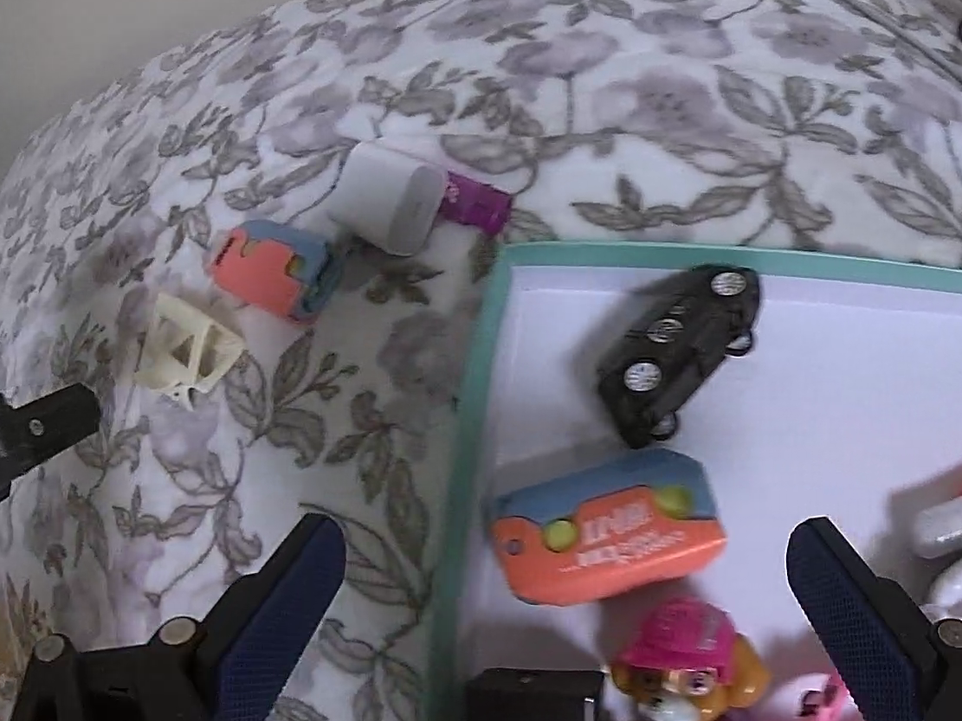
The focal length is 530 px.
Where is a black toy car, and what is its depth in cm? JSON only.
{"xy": [674, 348], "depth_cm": 16.6}
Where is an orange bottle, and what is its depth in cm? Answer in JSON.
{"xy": [952, 528], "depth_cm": 14.2}
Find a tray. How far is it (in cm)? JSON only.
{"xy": [890, 383], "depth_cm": 18.1}
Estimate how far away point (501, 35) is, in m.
0.286
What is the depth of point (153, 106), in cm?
35.0
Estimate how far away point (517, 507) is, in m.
0.166
